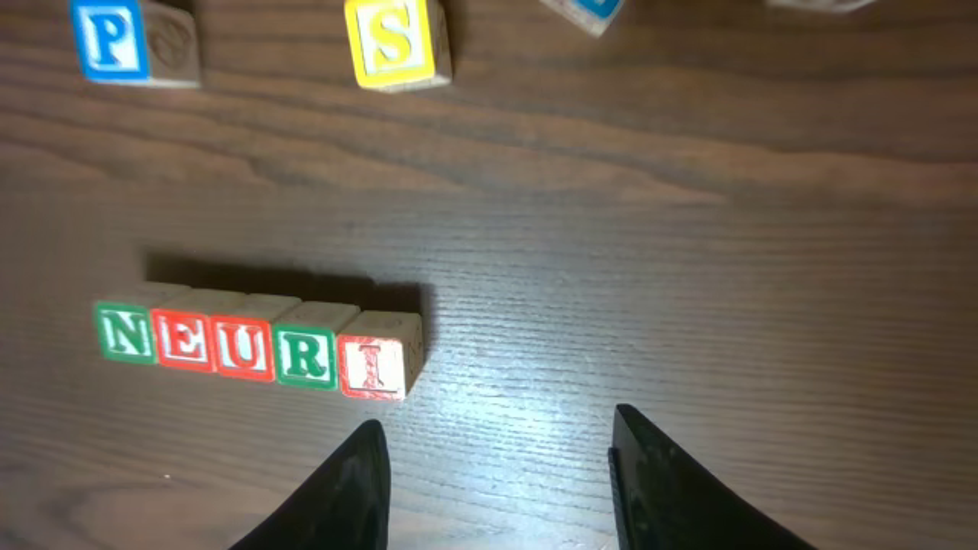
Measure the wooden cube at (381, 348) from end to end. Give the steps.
True span ≈ 3.9 cm
Endpoints: (381, 312), (381, 399)
Span in pixels = 399 - 312 = 87 px
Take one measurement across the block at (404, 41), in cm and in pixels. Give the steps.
True span ≈ 3.6 cm
Endpoints: (351, 49), (447, 36)
Span in pixels = sqrt((447 - 351)^2 + (49 - 36)^2) = 97 px
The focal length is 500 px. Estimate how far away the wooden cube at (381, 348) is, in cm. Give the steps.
Distance from the camera = focal length * true span / span in pixels = 500 * 3.9 / 87 = 22.4 cm
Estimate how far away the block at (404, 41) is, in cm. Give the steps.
Distance from the camera = focal length * true span / span in pixels = 500 * 3.6 / 97 = 18.6 cm
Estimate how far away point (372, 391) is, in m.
0.22
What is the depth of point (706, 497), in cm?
6.1
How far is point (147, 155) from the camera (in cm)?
23.6
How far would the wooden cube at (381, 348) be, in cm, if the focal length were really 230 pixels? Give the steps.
Distance from the camera = focal length * true span / span in pixels = 230 * 3.9 / 87 = 10.3 cm
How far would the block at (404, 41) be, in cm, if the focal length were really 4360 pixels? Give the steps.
Distance from the camera = focal length * true span / span in pixels = 4360 * 3.6 / 97 = 161.8 cm
